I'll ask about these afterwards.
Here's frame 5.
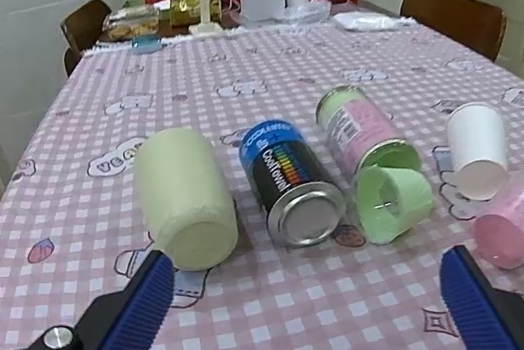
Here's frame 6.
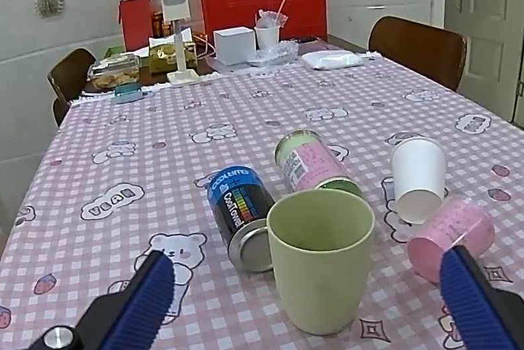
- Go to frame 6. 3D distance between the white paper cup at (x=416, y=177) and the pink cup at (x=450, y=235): 10.3 centimetres
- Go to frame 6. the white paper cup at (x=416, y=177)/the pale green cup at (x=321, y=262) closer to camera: the pale green cup
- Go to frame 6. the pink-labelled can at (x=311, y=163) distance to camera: 44.3 centimetres
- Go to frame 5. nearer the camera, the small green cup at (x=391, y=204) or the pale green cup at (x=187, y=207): the pale green cup
